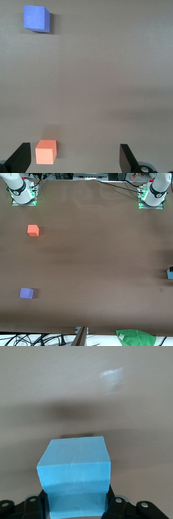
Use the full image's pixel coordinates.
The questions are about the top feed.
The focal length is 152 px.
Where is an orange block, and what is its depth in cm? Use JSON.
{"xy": [46, 152], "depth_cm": 52.8}
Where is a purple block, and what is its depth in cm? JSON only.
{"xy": [36, 17], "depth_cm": 42.7}
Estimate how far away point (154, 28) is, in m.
0.485
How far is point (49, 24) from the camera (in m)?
0.485
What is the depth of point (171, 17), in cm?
47.7
